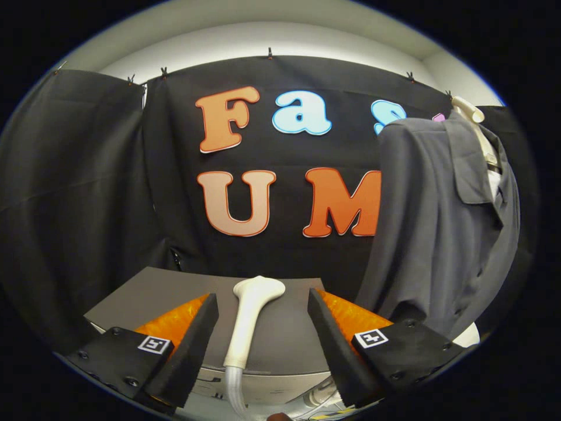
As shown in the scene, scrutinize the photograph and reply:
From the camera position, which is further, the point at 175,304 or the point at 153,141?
the point at 153,141

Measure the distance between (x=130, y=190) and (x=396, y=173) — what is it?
1007mm

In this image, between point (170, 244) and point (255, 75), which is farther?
point (170, 244)

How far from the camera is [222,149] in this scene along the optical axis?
787 millimetres

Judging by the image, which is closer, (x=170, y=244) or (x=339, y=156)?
(x=339, y=156)

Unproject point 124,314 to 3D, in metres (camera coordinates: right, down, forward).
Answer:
(-0.317, 0.248, 0.234)

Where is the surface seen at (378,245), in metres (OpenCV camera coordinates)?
(0.135, 0.053, 0.235)

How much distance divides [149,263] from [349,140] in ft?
3.77

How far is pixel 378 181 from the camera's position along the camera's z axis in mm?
722

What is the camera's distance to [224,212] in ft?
2.75

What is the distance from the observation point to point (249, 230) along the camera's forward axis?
0.84m

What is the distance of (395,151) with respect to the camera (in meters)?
0.20

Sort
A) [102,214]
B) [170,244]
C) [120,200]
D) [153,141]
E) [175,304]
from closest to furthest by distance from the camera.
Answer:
1. [175,304]
2. [102,214]
3. [120,200]
4. [153,141]
5. [170,244]

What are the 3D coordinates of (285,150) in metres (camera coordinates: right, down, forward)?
(0.025, -0.288, 0.768)

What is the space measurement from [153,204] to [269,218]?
24.46 inches

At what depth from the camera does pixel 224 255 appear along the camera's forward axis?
0.89 metres

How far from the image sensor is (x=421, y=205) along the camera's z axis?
0.572 feet

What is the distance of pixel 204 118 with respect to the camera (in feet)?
2.49

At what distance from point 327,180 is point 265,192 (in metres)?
0.26

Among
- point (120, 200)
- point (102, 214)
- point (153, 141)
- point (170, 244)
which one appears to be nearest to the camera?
point (102, 214)

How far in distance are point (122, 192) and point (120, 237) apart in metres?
0.25

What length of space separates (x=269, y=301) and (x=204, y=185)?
67.3cm

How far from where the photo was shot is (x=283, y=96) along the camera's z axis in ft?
2.38
